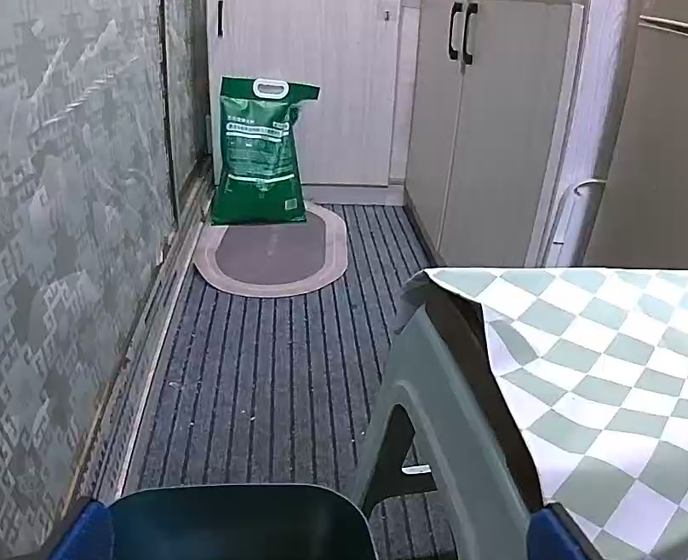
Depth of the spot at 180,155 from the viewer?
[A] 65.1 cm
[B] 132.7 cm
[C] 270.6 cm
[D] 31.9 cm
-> B
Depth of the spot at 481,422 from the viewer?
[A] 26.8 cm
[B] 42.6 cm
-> A
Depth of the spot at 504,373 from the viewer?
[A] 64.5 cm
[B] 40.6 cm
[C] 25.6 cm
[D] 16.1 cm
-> C
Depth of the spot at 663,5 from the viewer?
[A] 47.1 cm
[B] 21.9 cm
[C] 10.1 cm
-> A
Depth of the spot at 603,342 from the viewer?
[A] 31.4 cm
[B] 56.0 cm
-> A
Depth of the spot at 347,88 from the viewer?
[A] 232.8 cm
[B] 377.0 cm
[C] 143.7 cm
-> C
